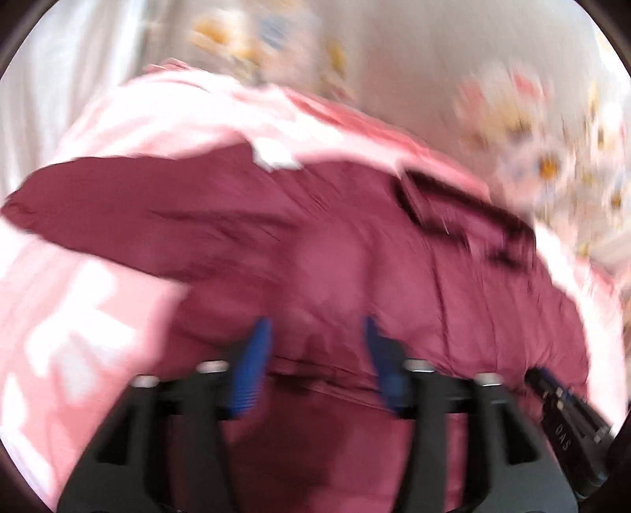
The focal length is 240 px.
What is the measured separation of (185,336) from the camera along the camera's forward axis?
0.130m

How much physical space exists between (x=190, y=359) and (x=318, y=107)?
472 mm

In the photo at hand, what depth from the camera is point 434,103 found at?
1.087 feet

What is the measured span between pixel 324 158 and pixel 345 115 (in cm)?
18.7

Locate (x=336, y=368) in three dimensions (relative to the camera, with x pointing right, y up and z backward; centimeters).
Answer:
(1.3, -6.8, -13.5)

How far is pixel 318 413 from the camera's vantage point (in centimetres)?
11.4

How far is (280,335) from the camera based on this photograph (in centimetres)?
14.5

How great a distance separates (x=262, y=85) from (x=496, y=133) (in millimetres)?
488

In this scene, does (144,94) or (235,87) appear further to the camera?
(235,87)

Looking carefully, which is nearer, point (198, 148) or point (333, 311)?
point (333, 311)

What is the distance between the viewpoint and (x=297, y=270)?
0.183 meters

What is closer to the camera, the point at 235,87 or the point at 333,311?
the point at 333,311

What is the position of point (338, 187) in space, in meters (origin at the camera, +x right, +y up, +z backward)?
(0.027, 0.080, -0.273)

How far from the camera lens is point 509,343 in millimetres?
175

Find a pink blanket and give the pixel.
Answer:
(78, 315)

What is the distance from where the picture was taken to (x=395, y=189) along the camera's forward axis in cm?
29.5

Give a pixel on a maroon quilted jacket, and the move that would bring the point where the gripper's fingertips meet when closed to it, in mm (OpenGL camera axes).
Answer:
(394,276), offset (68, 17, -69)

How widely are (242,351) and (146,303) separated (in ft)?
0.377

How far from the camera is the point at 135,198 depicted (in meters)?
0.194
